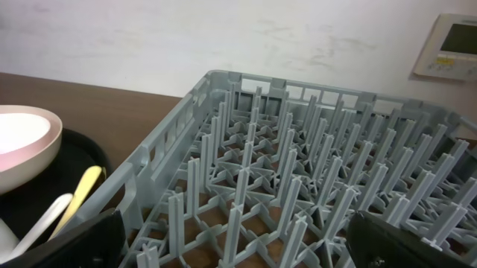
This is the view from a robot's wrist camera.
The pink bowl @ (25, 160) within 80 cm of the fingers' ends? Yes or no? Yes
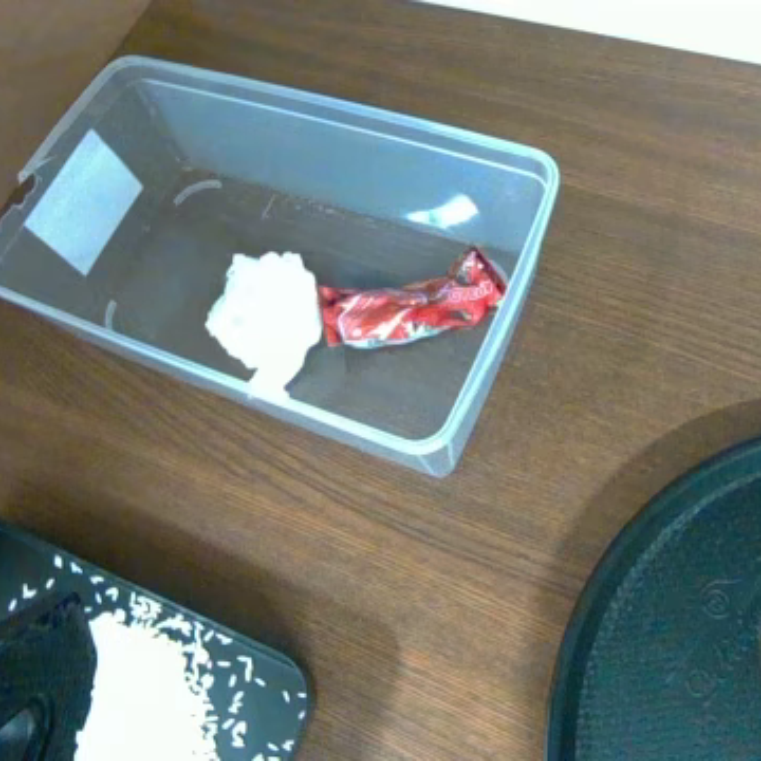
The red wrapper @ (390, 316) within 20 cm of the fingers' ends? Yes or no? No
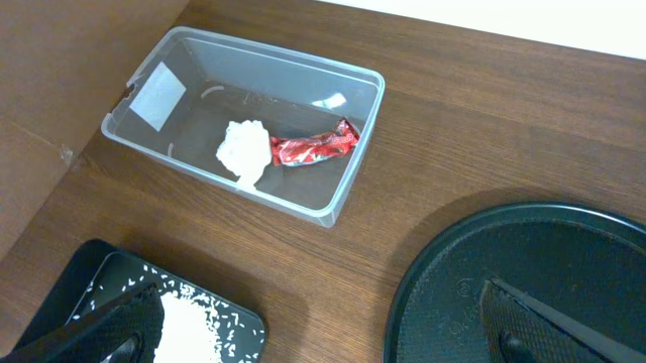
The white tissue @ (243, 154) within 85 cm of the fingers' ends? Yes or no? Yes
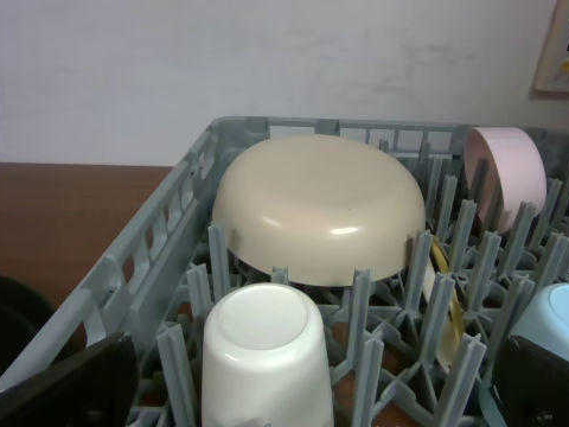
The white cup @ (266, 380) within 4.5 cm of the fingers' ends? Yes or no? No
